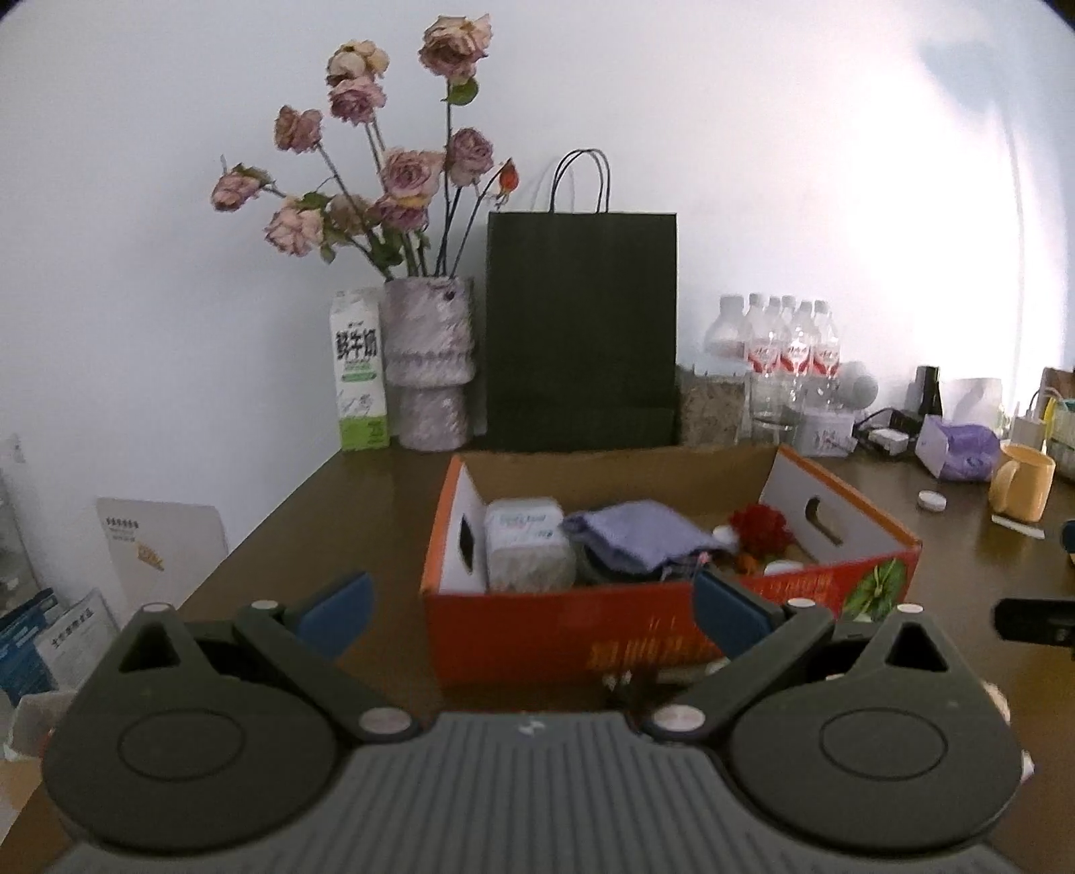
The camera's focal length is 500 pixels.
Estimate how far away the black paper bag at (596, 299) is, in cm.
66.1
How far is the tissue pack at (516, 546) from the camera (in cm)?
36.3
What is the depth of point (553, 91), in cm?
63.3
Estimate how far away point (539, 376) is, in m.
0.662
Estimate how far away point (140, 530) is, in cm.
88.8
